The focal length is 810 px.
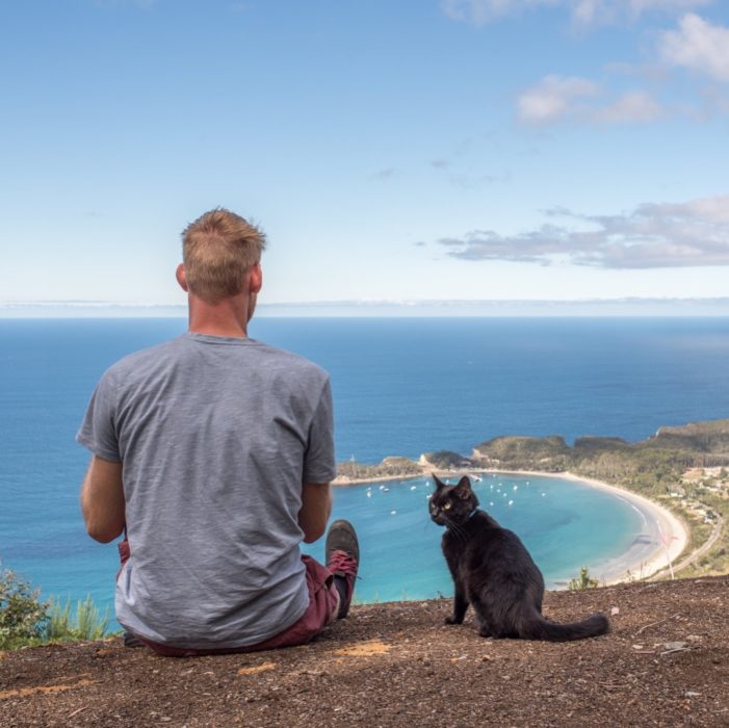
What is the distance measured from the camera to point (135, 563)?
3379mm

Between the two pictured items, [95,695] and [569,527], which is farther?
[569,527]

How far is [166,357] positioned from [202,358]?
14 centimetres

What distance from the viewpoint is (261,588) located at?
11.2 ft

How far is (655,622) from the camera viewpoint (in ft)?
14.7

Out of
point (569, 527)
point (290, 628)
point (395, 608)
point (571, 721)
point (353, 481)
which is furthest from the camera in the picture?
point (353, 481)

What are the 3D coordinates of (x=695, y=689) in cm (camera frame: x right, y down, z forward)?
(135, 133, 332)

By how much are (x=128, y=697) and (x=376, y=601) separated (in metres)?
4.06

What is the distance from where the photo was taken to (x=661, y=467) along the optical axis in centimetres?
7838

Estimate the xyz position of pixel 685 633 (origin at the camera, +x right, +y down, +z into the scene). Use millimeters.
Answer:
(1655, 1390, 4184)

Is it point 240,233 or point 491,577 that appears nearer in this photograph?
point 240,233

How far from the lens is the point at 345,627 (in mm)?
4645

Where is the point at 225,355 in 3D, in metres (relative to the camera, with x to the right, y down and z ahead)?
(-0.56, -0.04, 3.29)

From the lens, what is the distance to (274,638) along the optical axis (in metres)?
3.72

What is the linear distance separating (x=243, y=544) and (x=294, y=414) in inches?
22.4

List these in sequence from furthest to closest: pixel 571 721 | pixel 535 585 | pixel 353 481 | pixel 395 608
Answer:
pixel 353 481, pixel 395 608, pixel 535 585, pixel 571 721

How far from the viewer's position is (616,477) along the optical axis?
262 ft

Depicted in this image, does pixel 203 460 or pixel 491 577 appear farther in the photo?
pixel 491 577

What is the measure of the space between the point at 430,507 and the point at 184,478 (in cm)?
227

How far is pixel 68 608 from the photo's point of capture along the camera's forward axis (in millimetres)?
6770

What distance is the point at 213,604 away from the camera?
338 centimetres

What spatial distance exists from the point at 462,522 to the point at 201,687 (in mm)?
2110

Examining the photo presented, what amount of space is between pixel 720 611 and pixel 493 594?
1399 mm
